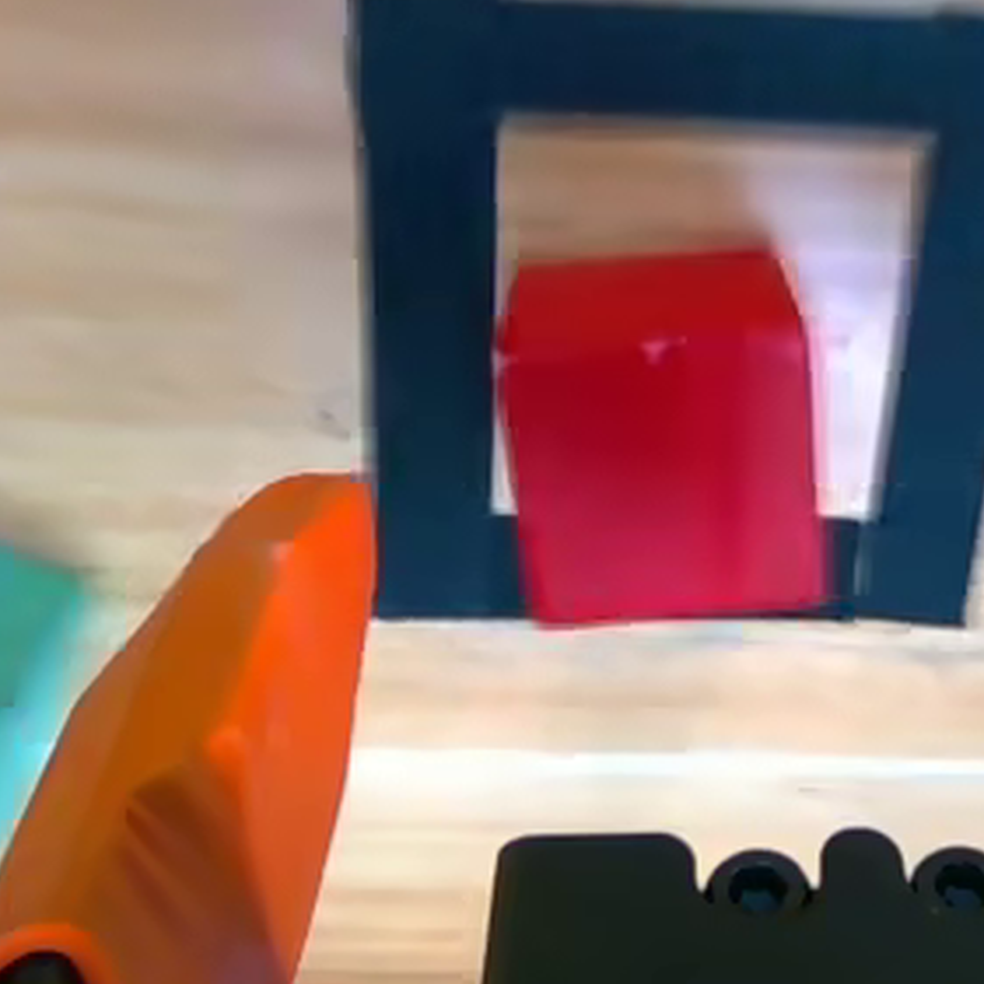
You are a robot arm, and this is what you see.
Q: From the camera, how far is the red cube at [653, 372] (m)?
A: 0.174 m
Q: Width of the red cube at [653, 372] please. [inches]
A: 1.5 in
